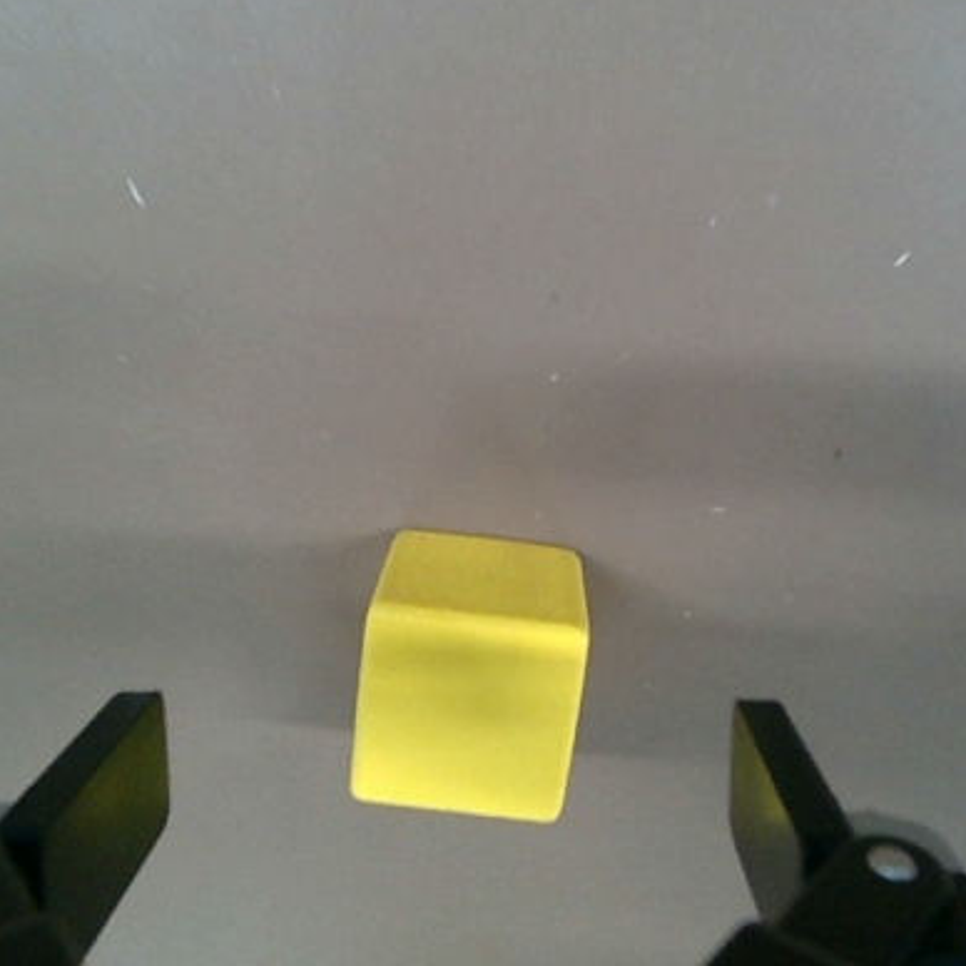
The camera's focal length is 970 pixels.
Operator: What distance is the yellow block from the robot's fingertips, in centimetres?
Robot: approximately 5.4 cm
